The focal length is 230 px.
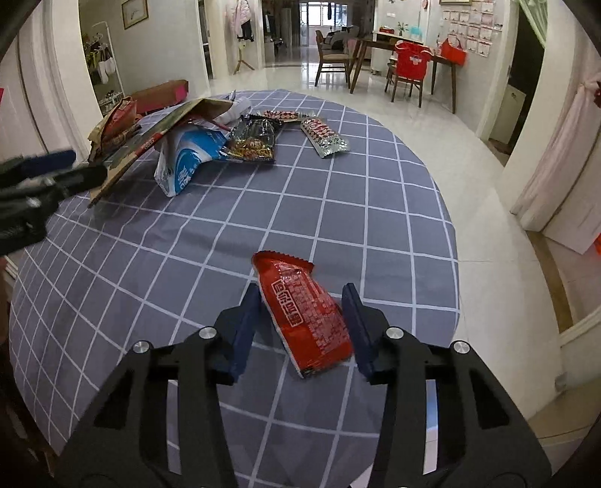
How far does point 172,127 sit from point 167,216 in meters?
0.092

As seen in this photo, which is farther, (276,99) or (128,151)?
(276,99)

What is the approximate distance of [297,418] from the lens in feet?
0.279

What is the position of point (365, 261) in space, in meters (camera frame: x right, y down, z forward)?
(0.039, 0.018, 0.138)

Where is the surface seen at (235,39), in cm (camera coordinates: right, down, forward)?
(-113.8, -333.4, 285.3)

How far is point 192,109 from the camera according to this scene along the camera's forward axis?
0.192 m

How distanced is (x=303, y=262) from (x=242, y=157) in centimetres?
12.4

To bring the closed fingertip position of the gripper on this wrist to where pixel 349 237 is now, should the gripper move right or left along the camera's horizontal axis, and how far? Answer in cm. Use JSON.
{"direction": "right", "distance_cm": 3.0}

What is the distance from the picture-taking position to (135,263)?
13.6 cm

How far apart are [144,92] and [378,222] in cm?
353.3

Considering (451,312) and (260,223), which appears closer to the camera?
(451,312)

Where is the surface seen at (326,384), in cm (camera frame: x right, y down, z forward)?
(1.2, 7.4, 9.5)

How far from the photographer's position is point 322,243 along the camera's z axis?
0.483 ft

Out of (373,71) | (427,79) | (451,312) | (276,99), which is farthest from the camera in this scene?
(373,71)

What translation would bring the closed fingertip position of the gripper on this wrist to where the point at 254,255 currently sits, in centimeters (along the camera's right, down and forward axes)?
(-2.8, -2.4, 0.1)

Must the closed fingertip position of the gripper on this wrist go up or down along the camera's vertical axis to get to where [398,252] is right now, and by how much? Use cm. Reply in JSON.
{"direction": "up", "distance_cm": 2.4}

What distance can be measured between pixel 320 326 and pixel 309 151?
0.166 meters

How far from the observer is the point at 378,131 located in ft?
0.808

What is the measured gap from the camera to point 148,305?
116 mm

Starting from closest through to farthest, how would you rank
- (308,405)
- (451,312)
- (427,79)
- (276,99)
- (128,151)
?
(308,405)
(451,312)
(128,151)
(276,99)
(427,79)

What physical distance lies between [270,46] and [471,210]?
4.563 metres

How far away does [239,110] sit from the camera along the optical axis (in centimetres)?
26.4

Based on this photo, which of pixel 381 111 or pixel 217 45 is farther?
pixel 217 45

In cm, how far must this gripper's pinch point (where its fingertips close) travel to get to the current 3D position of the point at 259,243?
4.4

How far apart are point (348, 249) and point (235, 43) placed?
4473 mm

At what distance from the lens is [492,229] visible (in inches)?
40.43

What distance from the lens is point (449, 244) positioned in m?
0.143
